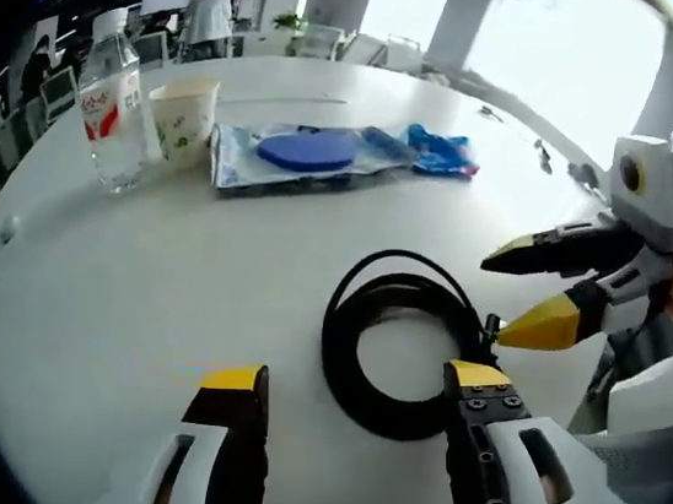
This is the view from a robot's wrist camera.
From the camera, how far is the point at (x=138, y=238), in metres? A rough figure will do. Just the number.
0.16
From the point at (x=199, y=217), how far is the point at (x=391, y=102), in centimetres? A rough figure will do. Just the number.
51
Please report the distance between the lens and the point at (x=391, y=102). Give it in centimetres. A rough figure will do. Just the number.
52
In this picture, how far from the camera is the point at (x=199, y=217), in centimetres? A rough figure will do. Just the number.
19
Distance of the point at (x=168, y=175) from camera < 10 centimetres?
Nope.
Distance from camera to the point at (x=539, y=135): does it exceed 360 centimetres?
Nope.
